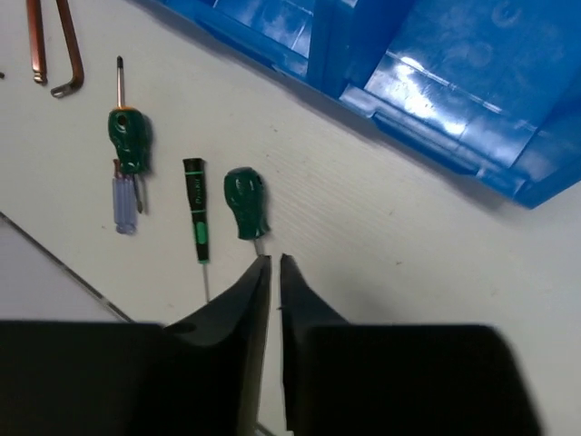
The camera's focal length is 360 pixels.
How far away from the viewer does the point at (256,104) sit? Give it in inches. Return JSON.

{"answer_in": 12.1}

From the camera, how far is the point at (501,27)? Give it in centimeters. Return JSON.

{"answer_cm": 24.9}

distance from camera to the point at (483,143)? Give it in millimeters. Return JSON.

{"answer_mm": 260}

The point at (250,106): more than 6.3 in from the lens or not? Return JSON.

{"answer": true}

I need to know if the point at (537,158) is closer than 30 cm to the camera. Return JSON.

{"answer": true}

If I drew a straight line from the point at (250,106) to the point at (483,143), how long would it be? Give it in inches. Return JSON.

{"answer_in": 7.5}

